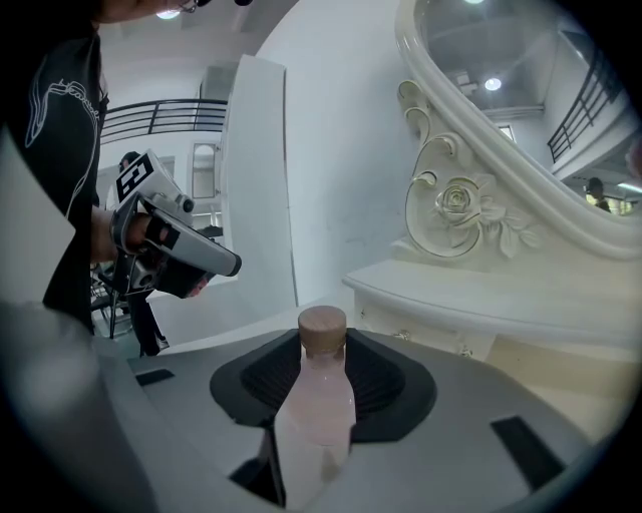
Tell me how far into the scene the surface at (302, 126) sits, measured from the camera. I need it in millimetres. 484 mm
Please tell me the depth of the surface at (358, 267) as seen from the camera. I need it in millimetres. 389 mm
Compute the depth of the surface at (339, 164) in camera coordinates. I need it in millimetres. 384 mm
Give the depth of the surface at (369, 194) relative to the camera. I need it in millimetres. 330 mm
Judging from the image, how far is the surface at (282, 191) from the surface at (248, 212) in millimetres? 178 mm
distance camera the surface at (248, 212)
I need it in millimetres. 550 mm
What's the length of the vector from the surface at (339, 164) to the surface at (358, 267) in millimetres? 287 mm
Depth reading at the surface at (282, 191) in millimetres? 626 mm
